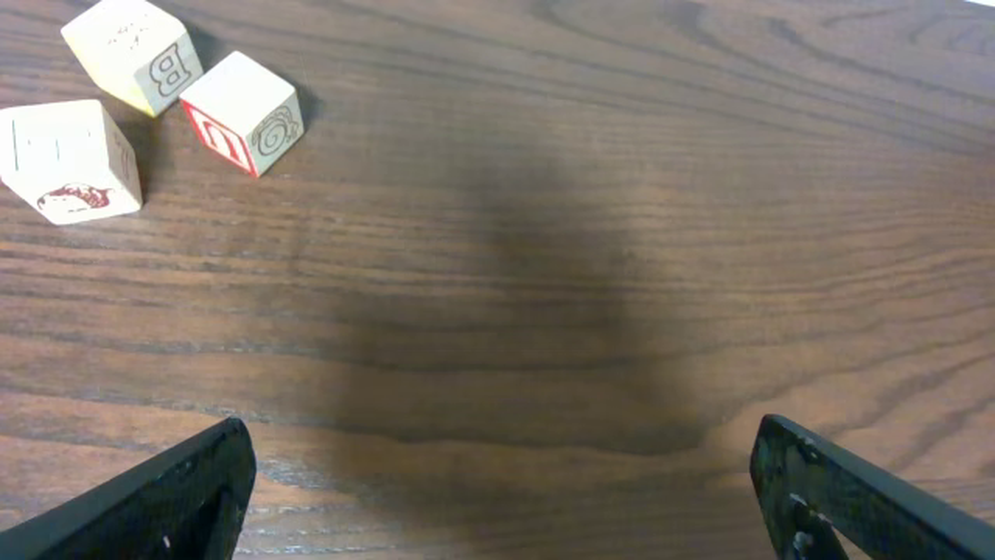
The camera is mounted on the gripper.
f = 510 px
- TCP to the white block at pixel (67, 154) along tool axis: 10 cm
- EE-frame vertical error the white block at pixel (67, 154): 4 cm up
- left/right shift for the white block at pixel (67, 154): 14 cm to the left
